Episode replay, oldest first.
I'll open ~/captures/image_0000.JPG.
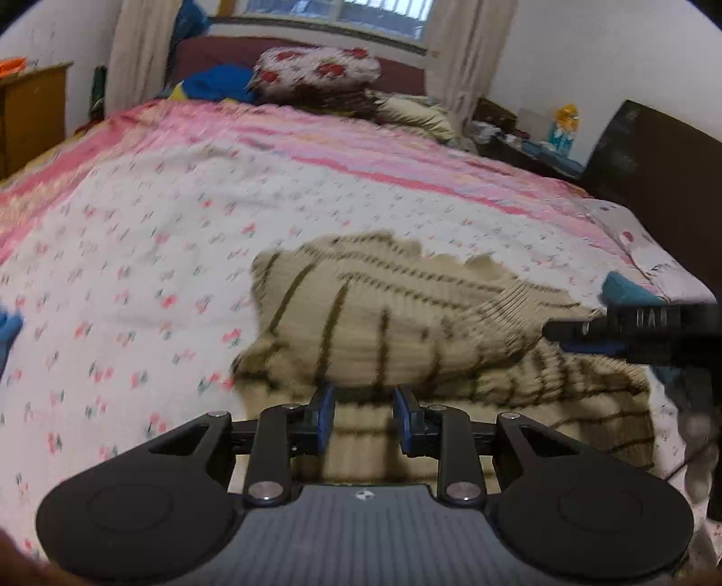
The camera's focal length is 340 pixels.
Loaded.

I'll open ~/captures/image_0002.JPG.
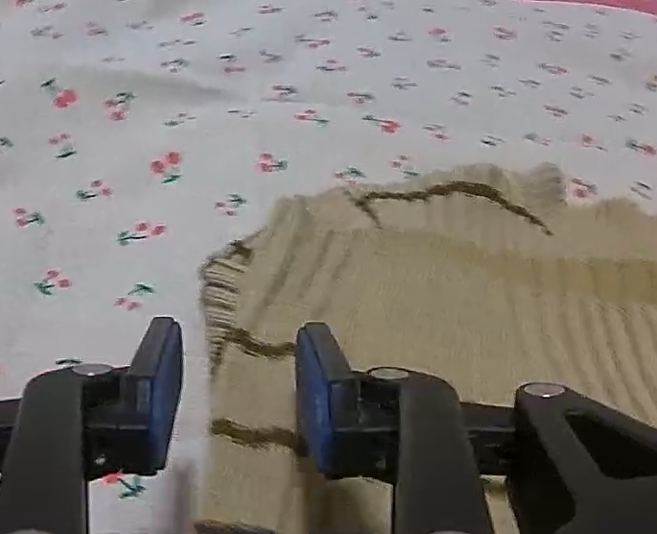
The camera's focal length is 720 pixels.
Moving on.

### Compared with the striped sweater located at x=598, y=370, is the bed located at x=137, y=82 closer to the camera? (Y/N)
N.

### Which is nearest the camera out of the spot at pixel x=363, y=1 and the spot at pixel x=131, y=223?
The spot at pixel x=131, y=223.

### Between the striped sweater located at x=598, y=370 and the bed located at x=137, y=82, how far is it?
25.3 cm.

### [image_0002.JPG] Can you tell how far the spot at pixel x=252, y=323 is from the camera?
20.8 cm.

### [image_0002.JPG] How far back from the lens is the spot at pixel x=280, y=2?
43.4 cm.

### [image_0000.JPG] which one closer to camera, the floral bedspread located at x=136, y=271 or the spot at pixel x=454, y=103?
The floral bedspread located at x=136, y=271.

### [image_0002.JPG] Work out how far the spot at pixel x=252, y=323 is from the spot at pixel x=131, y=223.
10.1 cm.

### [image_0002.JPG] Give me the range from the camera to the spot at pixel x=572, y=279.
25.2 cm.

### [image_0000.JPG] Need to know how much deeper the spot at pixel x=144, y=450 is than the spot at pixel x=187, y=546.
2.5 cm.

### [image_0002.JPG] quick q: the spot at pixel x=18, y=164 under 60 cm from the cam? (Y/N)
Y.

